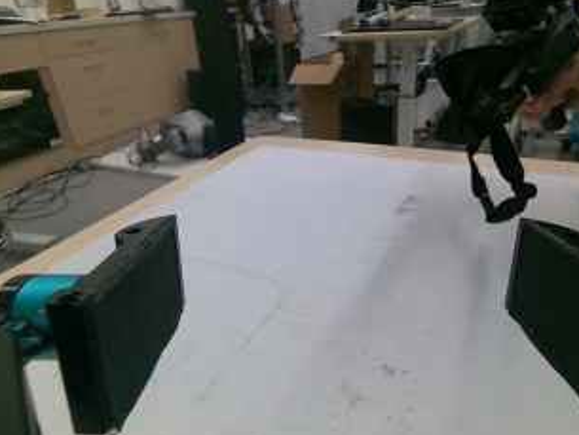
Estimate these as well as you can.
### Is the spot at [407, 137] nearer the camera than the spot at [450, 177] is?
no

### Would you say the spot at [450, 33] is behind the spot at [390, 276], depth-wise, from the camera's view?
yes

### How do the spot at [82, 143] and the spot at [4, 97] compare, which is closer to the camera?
The spot at [4, 97].

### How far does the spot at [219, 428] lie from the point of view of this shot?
It's 24 centimetres away.

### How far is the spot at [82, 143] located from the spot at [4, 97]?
Estimated: 147 centimetres.

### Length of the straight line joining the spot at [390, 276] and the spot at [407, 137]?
Close to 192 centimetres.

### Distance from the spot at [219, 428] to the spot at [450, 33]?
That's roughly 202 centimetres.

